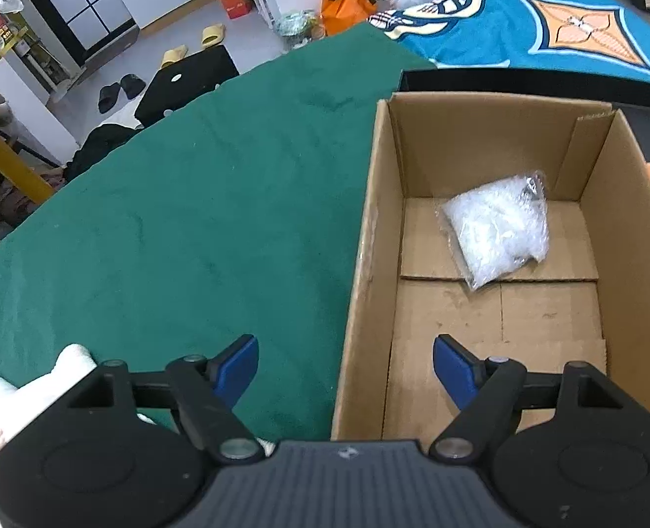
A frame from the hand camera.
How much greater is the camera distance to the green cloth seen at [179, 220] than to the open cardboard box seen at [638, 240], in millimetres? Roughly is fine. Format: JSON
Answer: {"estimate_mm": 217}
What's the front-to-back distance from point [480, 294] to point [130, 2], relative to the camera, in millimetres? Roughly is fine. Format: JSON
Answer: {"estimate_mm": 1461}
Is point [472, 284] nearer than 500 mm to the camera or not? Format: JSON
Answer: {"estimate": true}
